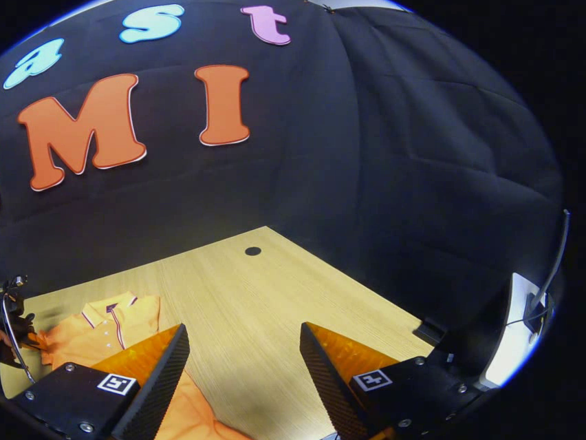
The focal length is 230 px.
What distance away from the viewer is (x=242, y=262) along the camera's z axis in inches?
24.36

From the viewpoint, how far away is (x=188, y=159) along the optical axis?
0.552 metres

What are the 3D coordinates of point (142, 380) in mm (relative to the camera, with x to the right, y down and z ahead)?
(-59, 80, 53)

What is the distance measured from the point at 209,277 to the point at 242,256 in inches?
5.31

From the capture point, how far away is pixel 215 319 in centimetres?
40.1

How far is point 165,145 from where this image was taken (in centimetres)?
49.0

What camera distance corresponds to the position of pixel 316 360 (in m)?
0.101

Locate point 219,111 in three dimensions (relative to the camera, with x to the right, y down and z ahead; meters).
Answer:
(-0.190, -0.361, 0.544)

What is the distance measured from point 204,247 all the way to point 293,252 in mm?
302

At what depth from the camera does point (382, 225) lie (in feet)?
2.223

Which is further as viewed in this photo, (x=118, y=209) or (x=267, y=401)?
(x=118, y=209)

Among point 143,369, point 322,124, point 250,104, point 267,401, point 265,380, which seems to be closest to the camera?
point 143,369

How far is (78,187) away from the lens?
0.365 meters

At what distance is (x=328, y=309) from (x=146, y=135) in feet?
2.147

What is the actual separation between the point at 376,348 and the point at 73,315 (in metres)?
0.736

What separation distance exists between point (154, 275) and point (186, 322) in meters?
0.251

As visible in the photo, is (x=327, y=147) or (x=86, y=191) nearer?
(x=86, y=191)

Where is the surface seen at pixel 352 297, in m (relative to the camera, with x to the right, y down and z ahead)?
(0.146, 0.195, 0.468)

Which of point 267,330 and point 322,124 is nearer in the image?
point 267,330

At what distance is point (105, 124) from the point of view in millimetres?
353

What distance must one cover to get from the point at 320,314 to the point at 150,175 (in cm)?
58.4

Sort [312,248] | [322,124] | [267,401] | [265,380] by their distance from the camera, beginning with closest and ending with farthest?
[267,401] → [265,380] → [322,124] → [312,248]

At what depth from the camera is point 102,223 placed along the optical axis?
0.449m
